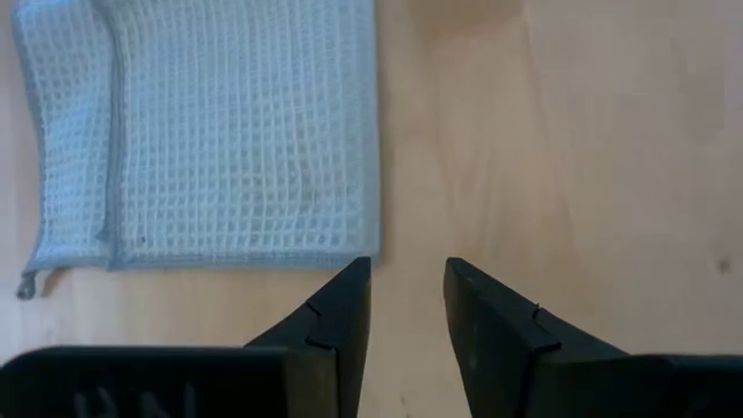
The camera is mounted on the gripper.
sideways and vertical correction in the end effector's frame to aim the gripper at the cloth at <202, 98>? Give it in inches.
Left by 4.2 inches, then up by 1.8 inches

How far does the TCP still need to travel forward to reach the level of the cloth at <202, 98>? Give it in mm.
118 millimeters

